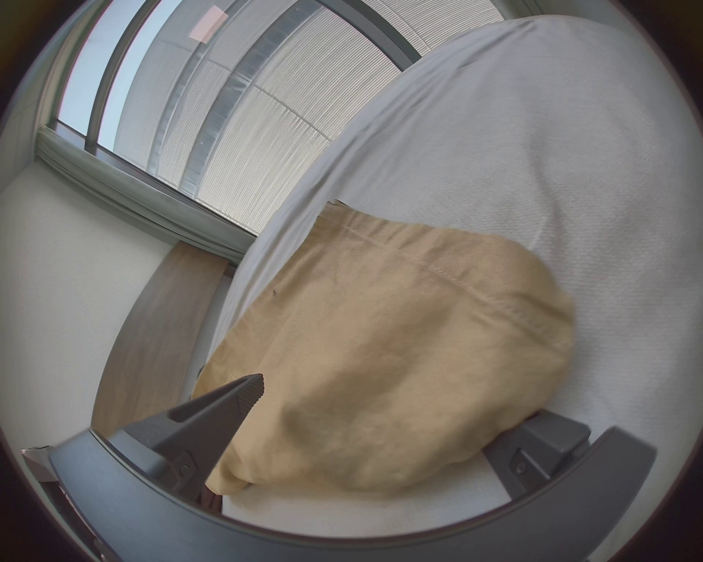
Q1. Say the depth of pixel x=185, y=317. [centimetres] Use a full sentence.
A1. Measured from the camera, pixel x=185, y=317 is 81.4 centimetres away.

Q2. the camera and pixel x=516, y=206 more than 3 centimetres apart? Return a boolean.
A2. true

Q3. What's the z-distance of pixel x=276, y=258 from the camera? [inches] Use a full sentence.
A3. The depth of pixel x=276, y=258 is 15.0 inches.

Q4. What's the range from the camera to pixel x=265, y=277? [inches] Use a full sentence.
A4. In this image, the depth of pixel x=265, y=277 is roughly 15.4 inches.

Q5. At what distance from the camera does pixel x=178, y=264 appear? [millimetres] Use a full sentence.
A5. Pixel x=178, y=264 has a depth from the camera of 926 millimetres.

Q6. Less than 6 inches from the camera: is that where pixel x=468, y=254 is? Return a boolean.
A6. true

